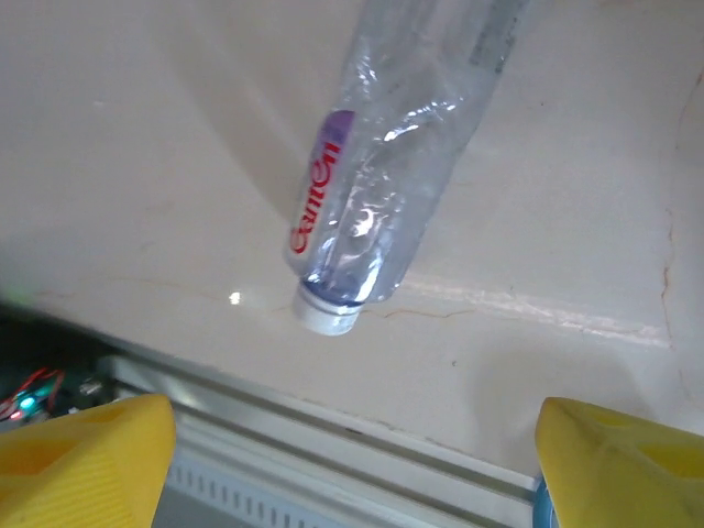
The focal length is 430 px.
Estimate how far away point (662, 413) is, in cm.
19.1
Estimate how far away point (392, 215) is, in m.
0.16
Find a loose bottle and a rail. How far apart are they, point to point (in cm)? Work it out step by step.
Loose bottle: pixel (380, 177), depth: about 15.6 cm
Rail: pixel (331, 441), depth: about 26.9 cm
Gap in the image plane: about 14.4 cm
Depth gap = 26.9 - 15.6 = 11.3 cm
Distance = sqrt(gap in the image plane^2 + depth gap^2) = sqrt(14.4^2 + 11.3^2) = 18.3 cm
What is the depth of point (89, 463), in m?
0.07
